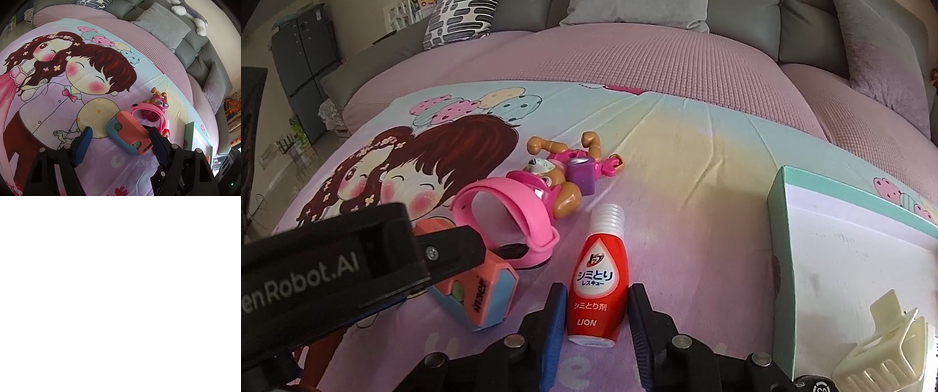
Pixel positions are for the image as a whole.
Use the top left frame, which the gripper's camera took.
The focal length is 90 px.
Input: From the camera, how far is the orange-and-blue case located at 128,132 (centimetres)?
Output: 11.3 cm
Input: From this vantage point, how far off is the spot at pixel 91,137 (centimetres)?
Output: 10.6 cm
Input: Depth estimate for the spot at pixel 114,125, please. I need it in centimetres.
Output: 11.4 cm
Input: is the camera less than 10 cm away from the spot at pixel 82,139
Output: yes
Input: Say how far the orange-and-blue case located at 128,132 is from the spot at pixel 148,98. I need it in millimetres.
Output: 99 mm
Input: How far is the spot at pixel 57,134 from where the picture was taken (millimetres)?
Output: 92 mm
